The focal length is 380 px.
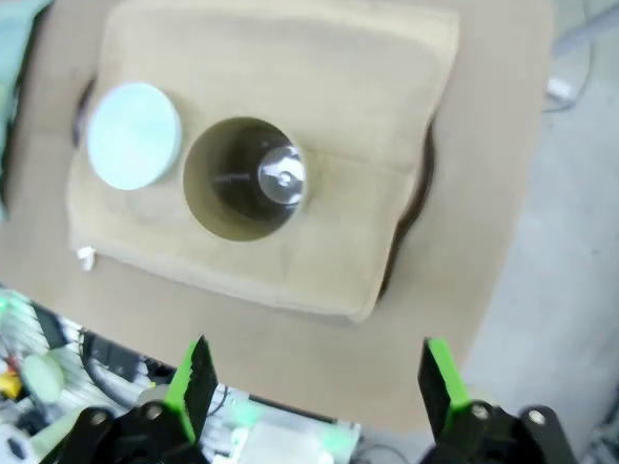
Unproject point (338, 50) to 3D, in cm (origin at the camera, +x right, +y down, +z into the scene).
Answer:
(3.0, -18.6, 36.1)

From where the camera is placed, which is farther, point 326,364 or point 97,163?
point 326,364

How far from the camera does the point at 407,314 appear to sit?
40.8 cm

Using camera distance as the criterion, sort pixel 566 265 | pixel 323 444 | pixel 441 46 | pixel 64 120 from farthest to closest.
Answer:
pixel 566 265 → pixel 323 444 → pixel 64 120 → pixel 441 46

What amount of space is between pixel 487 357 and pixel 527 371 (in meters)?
0.20

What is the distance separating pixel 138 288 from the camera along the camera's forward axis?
1.486ft

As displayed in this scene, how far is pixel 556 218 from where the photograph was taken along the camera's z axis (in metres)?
1.16

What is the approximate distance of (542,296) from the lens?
120.7cm

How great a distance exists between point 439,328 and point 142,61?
465 mm

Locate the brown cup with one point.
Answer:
[246, 180]

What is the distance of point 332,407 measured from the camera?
17.42 inches

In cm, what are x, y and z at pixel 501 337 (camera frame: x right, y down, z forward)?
(71.3, 38.9, 125.4)

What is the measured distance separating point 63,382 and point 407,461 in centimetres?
134.4

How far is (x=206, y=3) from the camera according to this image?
1.207 ft

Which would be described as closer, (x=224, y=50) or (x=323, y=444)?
(x=224, y=50)

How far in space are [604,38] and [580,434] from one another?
5.619 ft

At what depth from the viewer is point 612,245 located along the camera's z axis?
1.13 m

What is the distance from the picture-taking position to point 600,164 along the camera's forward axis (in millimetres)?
1105
